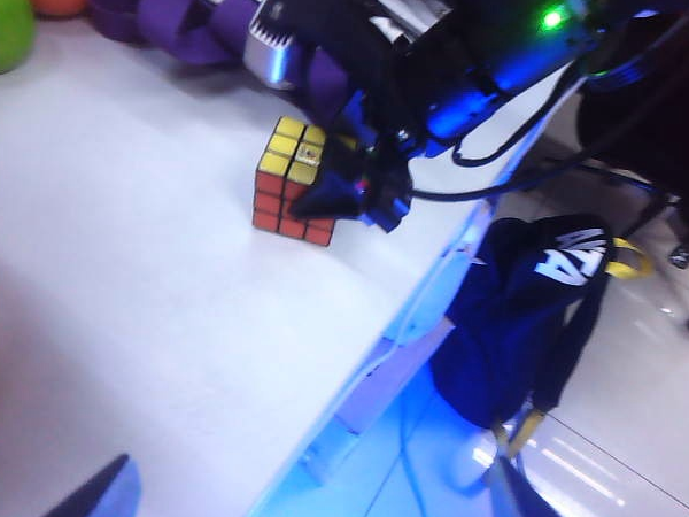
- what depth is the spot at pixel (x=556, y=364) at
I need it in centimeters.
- 91.0 cm.
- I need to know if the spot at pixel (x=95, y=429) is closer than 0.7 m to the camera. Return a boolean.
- True
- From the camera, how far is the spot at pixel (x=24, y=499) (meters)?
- 0.264 m.
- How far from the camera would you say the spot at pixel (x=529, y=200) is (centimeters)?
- 152.9 cm.
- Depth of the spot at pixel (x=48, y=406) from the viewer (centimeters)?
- 29.0 cm.
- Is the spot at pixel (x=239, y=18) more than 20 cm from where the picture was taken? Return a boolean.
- True
